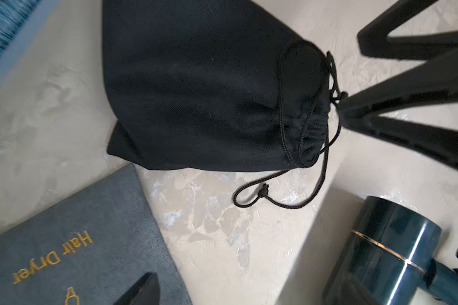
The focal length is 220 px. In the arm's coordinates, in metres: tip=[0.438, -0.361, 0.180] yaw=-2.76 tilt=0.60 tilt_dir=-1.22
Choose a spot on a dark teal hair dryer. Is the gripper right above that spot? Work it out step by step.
Dark teal hair dryer: pixel (391, 269)
Going straight down, the gripper lands at: (247, 227)
Gap right in the picture ~ 0.124 m
Gap up in the picture ~ -0.026 m
Picture right, in the arm's axes = (cos(yaw), sin(yaw)) = (cos(-2.76), sin(-2.76)) = (-0.928, -0.372)
Picture up, in the arm's axes = (-sin(yaw), cos(yaw)) = (0.372, -0.928)
Move = gap right * picture right + gap up * picture up = 0.124 * (-0.928, -0.372) + (-0.026) * (0.372, -0.928) = (-0.125, -0.022) m
Goal = tip + move = (0.438, -0.361) + (-0.125, -0.022) = (0.313, -0.383) m
Distance to move = sqrt((-0.125)**2 + (-0.022)**2) = 0.127 m
Lined up (within 0.02 m)? 0.127 >= 0.02, so no
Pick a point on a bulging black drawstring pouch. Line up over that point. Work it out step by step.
Bulging black drawstring pouch: pixel (204, 79)
Going straight down, the gripper lands at: (247, 227)
Gap right in the picture ~ -0.035 m
Gap up in the picture ~ 0.122 m
Picture right, in the arm's axes = (cos(yaw), sin(yaw)) = (cos(-2.76), sin(-2.76)) = (-0.928, -0.372)
Picture up, in the arm's axes = (-sin(yaw), cos(yaw)) = (0.372, -0.928)
Move = gap right * picture right + gap up * picture up = -0.035 * (-0.928, -0.372) + 0.122 * (0.372, -0.928) = (0.078, -0.100) m
Goal = tip + move = (0.438, -0.361) + (0.078, -0.100) = (0.516, -0.461) m
Distance to move = sqrt(0.078**2 + (-0.100)**2) = 0.127 m
Lined up before the move (within 0.02 m)? 0.127 >= 0.02, so no
